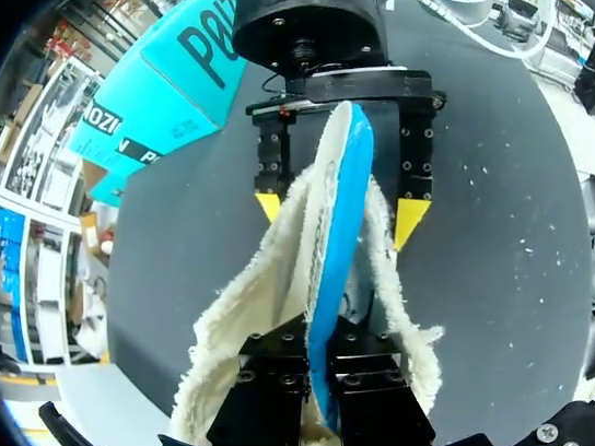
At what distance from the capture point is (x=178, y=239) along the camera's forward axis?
234mm

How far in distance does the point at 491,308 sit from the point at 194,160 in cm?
33.7

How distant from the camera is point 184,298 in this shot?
21.2 centimetres

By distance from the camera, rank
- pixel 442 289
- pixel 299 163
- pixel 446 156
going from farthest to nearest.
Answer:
pixel 299 163
pixel 446 156
pixel 442 289

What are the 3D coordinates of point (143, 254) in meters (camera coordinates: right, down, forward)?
(-0.204, 0.038, 0.255)

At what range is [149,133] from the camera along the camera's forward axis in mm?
254

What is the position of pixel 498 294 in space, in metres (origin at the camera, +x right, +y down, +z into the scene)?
(0.149, 0.053, 0.118)

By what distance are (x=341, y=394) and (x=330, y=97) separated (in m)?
0.142

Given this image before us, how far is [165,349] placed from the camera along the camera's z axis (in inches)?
8.13

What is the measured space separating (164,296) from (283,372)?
0.215 m

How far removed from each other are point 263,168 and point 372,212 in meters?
0.080

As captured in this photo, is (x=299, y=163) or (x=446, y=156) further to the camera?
(x=299, y=163)

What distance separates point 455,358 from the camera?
11.8cm

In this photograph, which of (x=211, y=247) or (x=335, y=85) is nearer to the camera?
(x=335, y=85)

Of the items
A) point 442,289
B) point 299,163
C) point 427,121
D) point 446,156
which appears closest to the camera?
point 427,121

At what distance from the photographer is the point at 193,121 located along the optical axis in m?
0.246

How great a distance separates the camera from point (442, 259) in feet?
0.465

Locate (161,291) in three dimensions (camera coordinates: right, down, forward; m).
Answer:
(-0.160, 0.076, 0.227)

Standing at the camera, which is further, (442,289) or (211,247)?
(211,247)

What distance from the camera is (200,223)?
0.745ft

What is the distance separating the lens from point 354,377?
0.065 metres

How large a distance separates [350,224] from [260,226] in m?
0.130

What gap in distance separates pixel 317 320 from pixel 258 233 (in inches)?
4.91
